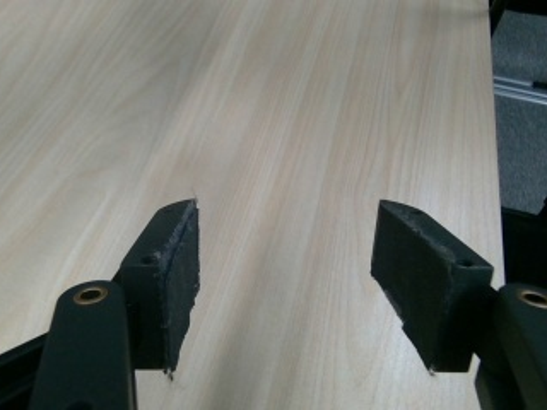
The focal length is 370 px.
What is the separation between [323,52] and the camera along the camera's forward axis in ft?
0.98

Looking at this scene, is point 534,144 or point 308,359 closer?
point 308,359

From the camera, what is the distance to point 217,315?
0.613ft

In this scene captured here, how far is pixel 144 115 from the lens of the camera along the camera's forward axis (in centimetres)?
25.4

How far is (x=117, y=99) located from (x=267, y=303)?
18.0cm

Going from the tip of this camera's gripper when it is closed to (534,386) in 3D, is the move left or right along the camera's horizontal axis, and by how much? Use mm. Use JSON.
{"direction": "right", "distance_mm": 33}

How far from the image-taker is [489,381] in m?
0.07

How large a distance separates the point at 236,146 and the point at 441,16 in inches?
9.02

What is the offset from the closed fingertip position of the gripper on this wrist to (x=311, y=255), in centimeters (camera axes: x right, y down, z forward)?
(1.7, 2.0, 9.3)

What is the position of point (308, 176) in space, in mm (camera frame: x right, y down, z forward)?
(22, -18, 234)

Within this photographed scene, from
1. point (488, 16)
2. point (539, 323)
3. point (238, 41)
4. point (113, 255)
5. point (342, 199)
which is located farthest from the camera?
point (488, 16)

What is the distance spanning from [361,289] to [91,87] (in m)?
0.23

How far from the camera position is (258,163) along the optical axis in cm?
23.8

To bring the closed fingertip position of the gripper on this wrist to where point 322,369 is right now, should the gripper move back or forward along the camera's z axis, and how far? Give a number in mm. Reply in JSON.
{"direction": "forward", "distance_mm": 63}

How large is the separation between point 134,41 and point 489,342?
0.31 m

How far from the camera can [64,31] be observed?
29.8 centimetres

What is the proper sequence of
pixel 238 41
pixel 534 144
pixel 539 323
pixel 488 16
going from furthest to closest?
pixel 534 144
pixel 488 16
pixel 238 41
pixel 539 323

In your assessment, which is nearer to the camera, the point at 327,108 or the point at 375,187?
the point at 375,187

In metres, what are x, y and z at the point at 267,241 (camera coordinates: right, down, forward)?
(-0.004, 0.021, 0.210)

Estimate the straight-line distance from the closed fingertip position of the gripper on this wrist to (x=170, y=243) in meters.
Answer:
0.04

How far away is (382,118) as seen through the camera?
0.863ft

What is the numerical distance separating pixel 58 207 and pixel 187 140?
0.09m

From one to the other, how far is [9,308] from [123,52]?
8.04 inches

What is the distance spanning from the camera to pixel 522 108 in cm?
121.4

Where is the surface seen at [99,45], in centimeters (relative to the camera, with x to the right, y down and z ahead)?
(-13.9, -12.9, 29.0)

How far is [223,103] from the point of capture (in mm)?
263

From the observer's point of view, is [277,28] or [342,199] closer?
[342,199]
